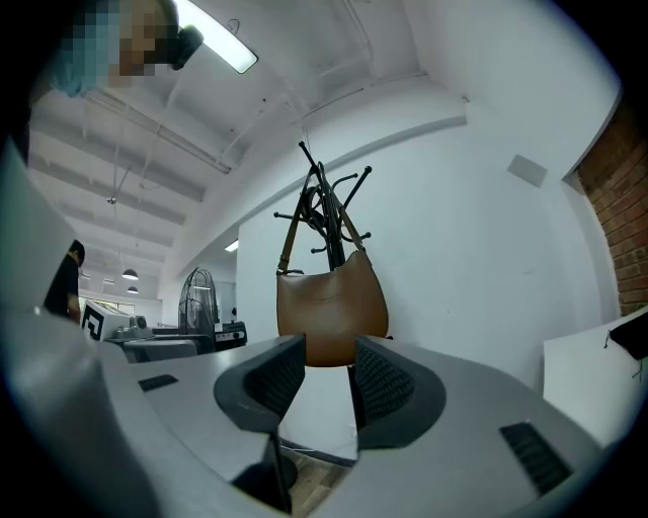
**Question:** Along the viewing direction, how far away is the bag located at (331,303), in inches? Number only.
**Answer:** 13.0

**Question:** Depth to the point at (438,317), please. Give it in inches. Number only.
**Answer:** 23.5

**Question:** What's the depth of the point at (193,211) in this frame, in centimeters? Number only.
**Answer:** 280.4

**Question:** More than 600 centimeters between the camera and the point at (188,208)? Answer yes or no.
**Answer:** No.

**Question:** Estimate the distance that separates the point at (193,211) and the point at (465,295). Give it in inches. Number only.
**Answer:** 178.0

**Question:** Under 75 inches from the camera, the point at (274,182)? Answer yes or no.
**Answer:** Yes.

